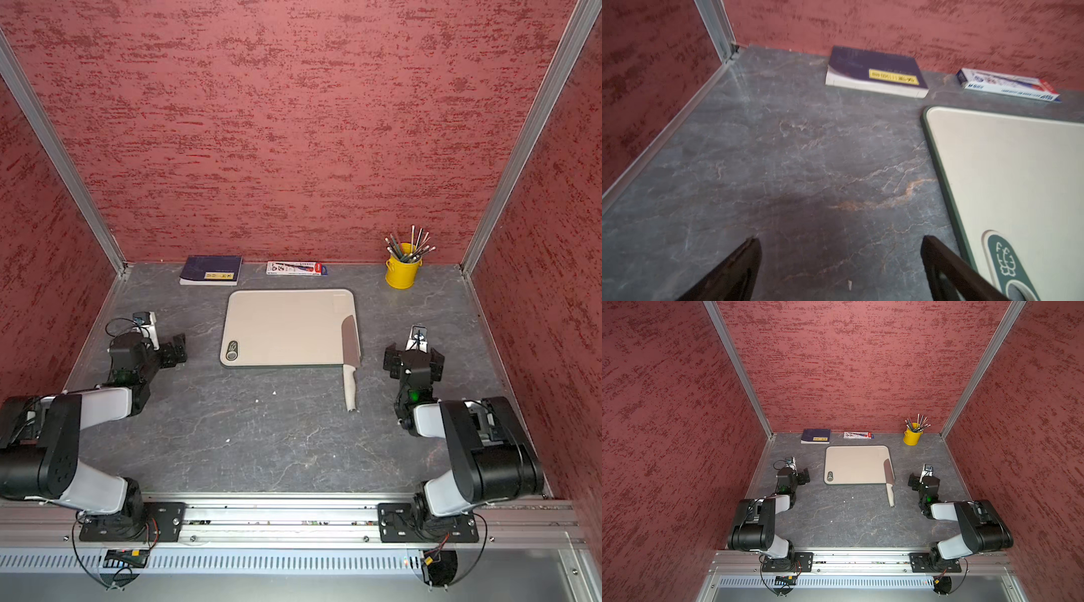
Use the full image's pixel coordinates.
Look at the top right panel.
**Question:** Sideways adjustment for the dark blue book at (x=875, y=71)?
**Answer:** I'd say 6.6 centimetres to the right.

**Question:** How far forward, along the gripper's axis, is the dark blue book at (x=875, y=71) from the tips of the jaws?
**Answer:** It's 28.8 centimetres.

